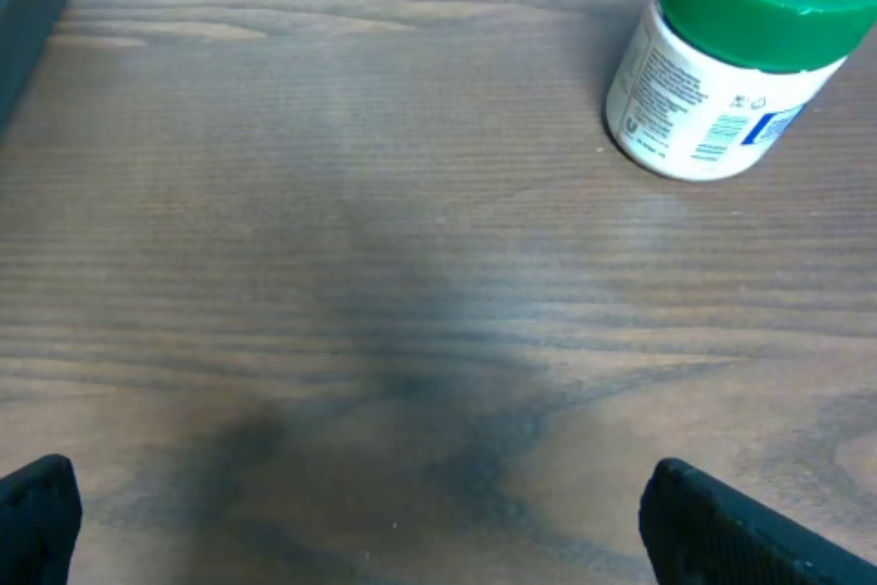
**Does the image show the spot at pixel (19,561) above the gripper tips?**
no

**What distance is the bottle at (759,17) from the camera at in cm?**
17.8 cm

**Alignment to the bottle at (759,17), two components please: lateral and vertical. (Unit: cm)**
right 12.3 cm; up 6.6 cm

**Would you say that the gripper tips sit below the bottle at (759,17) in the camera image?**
yes

